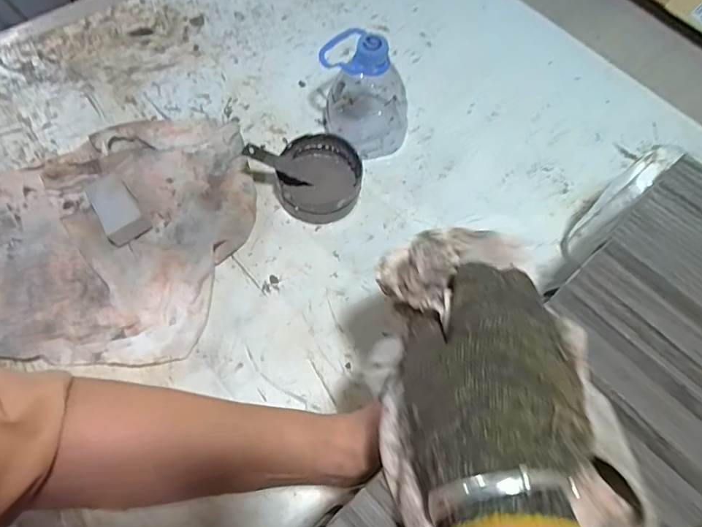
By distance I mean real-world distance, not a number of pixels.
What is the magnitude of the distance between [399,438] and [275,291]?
10.15 inches

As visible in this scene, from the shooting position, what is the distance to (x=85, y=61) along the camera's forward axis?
611 millimetres

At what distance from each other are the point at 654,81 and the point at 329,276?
1.829ft

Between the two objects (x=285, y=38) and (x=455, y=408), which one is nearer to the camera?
(x=455, y=408)

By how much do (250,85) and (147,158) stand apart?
0.569 ft

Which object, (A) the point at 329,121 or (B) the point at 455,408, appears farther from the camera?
(A) the point at 329,121

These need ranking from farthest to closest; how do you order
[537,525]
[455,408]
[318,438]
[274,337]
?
1. [274,337]
2. [318,438]
3. [455,408]
4. [537,525]

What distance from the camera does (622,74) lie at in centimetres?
66.8

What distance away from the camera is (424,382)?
0.22 meters

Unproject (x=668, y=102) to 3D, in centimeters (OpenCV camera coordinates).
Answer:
(43.5, -22.0, 64.6)

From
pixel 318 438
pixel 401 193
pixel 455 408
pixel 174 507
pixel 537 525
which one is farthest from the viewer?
pixel 401 193

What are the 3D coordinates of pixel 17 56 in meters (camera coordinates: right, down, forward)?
(-0.431, -0.267, 0.608)

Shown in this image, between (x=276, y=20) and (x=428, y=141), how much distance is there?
11.32 inches

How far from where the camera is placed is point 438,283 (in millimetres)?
265

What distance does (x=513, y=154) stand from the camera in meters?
0.58

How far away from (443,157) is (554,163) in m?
0.14

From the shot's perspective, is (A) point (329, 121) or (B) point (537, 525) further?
(A) point (329, 121)

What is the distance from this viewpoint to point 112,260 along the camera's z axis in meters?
0.47

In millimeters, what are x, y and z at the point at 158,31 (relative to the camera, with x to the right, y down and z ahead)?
(-262, -317, 644)

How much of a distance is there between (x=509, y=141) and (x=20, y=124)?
58.8 cm

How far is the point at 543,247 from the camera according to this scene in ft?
1.72

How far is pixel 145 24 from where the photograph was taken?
0.65 meters

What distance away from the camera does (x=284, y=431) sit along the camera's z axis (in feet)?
1.00
